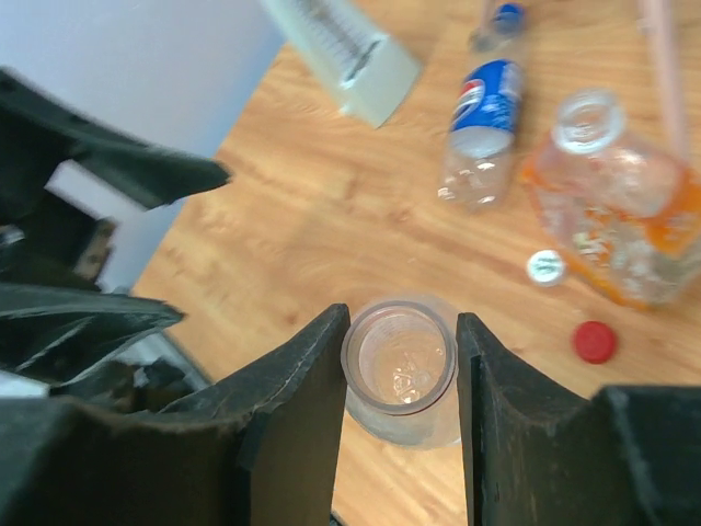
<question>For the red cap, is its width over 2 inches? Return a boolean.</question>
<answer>false</answer>
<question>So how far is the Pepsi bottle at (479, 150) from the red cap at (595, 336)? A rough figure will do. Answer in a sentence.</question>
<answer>A string stretched from the Pepsi bottle at (479, 150) to the red cap at (595, 336) would measure 8 inches.</answer>
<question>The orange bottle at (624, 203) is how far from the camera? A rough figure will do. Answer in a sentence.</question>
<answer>The distance from the camera to the orange bottle at (624, 203) comes out to 9 inches.</answer>
